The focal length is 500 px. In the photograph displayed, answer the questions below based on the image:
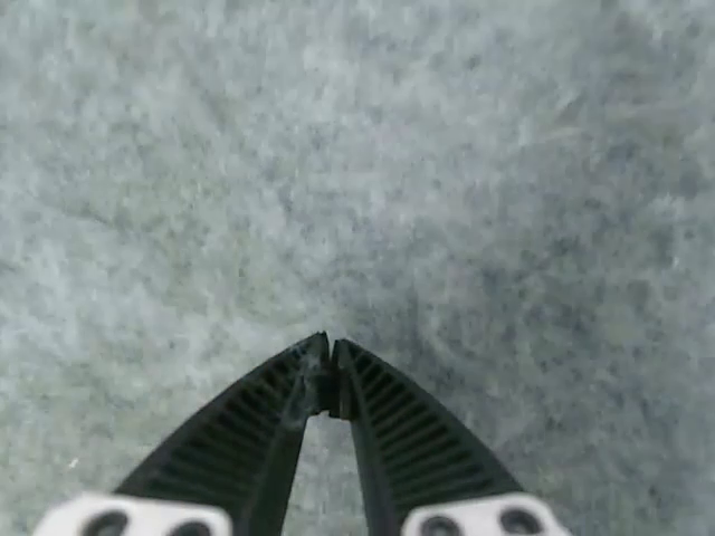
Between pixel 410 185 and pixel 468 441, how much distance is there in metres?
0.08

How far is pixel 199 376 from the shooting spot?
140 mm

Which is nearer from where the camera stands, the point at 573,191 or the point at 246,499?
the point at 246,499

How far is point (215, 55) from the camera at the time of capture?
0.15 metres

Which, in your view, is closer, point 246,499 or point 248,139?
point 246,499

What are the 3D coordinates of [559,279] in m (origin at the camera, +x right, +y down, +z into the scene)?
(0.052, 0.003, 0.137)

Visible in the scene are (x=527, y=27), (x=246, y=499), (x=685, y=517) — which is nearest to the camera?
(x=246, y=499)

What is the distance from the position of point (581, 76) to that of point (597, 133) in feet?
0.06

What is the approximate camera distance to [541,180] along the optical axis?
5.57 inches

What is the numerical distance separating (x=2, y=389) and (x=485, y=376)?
0.448 ft

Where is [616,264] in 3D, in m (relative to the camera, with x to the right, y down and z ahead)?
(0.067, -0.001, 0.137)

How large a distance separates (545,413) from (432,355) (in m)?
0.03

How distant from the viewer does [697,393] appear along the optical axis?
0.432ft

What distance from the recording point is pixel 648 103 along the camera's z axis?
0.14 meters

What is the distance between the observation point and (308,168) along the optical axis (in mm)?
148

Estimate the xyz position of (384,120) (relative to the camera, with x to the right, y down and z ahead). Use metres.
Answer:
(0.005, -0.044, 0.148)

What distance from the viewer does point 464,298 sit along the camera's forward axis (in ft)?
0.45

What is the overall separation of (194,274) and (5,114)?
81 millimetres

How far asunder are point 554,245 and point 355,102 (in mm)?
71

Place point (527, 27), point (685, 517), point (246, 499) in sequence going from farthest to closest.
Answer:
point (527, 27)
point (685, 517)
point (246, 499)

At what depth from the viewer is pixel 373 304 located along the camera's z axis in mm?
140

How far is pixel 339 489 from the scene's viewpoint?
13.4 centimetres
